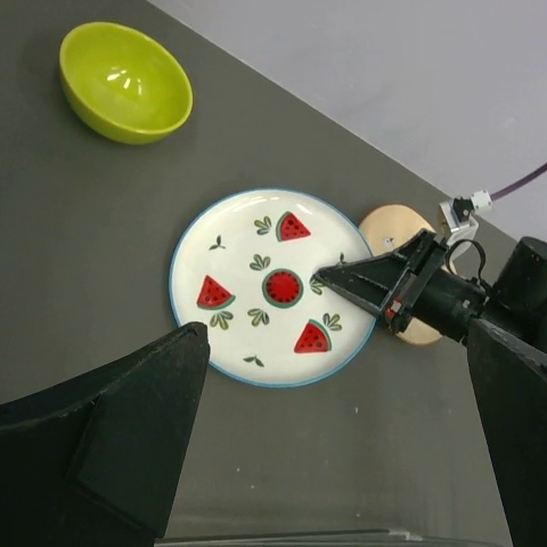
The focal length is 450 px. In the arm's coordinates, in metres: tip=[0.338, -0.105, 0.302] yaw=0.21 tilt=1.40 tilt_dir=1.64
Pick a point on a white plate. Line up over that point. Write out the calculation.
White plate: at (283, 333)
Spot straight below the gripper: (109, 428)
Offset right in the picture ≈ 0.130 m
Offset up in the picture ≈ 0.099 m
Picture right, in the arm's axes = (cos(yaw), sin(yaw)) = (cos(0.21), sin(0.21)) = (0.978, 0.208)
Picture up, in the arm's axes = (-sin(yaw), cos(yaw)) = (-0.208, 0.978)
Move = offset right · picture right + offset up · picture up = 0.130 · (0.978, 0.208) + 0.099 · (-0.208, 0.978) = (0.107, 0.124) m
Target = tip + move = (0.338, -0.105) + (0.107, 0.124) = (0.445, 0.019) m
Length of the move = √(0.107² + 0.124²) = 0.164 m
Lined up to begin with (within 0.02 m)? 0.164 ≥ 0.02, so no
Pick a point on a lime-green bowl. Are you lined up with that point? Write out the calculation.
Lime-green bowl: at (125, 86)
Spot straight below the gripper: (109, 428)
Offset right in the picture ≈ -0.065 m (as if seen from straight overhead; perspective puts the point's pixel right of the landing spot)
Offset up in the picture ≈ 0.306 m
Picture right, in the arm's axes = (cos(yaw), sin(yaw)) = (cos(0.21), sin(0.21)) = (0.978, 0.208)
Picture up, in the arm's axes = (-sin(yaw), cos(yaw)) = (-0.208, 0.978)
Move = offset right · picture right + offset up · picture up = -0.065 · (0.978, 0.208) + 0.306 · (-0.208, 0.978) = (-0.127, 0.286) m
Target = tip + move = (0.338, -0.105) + (-0.127, 0.286) = (0.211, 0.181) m
Length of the move = √((-0.127)² + 0.286²) = 0.313 m
Lined up (within 0.02 m)? 0.313 ≥ 0.02, so no
